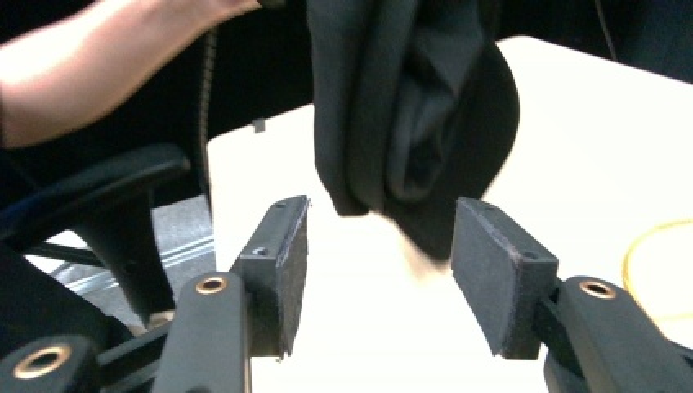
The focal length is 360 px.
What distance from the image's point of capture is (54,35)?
0.334 metres

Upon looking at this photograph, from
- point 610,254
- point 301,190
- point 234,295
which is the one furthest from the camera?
point 301,190

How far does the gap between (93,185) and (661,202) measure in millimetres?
607

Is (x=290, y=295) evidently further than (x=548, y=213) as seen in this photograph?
No

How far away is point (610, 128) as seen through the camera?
39.5cm

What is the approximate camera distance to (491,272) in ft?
0.267

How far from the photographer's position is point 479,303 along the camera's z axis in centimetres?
8.8

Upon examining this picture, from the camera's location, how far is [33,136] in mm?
382

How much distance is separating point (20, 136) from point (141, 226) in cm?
17.6

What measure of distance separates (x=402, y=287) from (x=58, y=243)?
1775 mm

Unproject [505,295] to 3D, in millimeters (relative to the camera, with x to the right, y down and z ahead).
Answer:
(34, 21, 75)

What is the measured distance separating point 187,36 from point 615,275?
42.2 centimetres

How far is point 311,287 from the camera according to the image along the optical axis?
0.313 meters

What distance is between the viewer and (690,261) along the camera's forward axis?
26.2 cm

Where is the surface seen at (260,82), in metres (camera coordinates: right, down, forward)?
(-0.171, -0.227, 0.711)

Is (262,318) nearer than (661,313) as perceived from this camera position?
Yes

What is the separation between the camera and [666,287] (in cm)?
25.1

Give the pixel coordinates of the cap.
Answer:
(409, 105)
